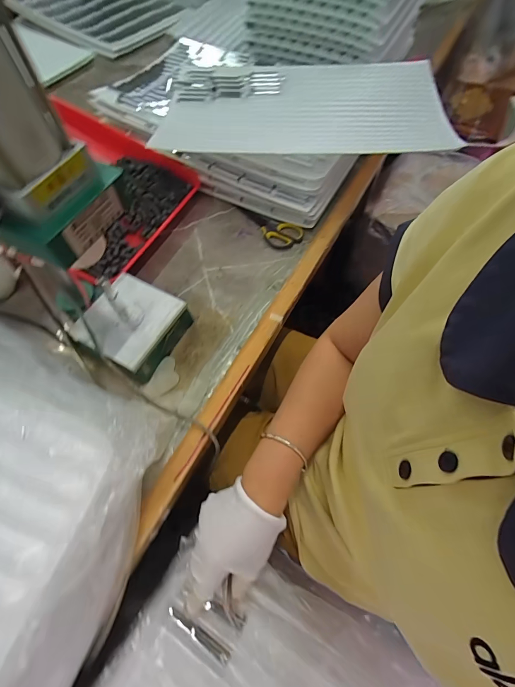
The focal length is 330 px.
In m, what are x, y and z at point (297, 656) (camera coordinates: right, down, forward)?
(0.045, 0.348, 0.365)

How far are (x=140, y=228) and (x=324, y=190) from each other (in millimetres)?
338

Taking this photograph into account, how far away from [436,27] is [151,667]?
5.606ft

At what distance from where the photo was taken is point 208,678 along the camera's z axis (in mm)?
352

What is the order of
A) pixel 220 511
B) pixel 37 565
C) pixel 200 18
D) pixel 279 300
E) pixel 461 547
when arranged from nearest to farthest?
1. pixel 461 547
2. pixel 37 565
3. pixel 220 511
4. pixel 279 300
5. pixel 200 18

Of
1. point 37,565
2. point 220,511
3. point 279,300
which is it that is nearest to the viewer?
point 37,565

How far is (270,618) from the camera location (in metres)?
0.383

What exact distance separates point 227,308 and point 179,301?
0.086 meters

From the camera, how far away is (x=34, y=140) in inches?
9.25

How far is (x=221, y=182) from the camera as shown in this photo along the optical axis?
626 millimetres

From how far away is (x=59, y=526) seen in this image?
0.962 ft

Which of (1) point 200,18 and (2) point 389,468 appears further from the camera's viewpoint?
(1) point 200,18

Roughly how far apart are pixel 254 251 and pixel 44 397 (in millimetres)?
393

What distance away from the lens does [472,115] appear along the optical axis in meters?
1.153

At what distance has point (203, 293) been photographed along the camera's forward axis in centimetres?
55.0

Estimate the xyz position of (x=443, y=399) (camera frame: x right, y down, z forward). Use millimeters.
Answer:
(120, 36, 211)

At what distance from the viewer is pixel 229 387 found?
1.464 feet

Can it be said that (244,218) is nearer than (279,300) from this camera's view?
No

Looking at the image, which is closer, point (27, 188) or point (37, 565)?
point (27, 188)

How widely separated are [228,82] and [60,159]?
0.551m

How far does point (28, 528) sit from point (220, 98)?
0.742m

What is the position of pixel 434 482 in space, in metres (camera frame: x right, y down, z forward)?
(0.109, 0.086, 0.203)

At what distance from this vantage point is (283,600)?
0.394 m
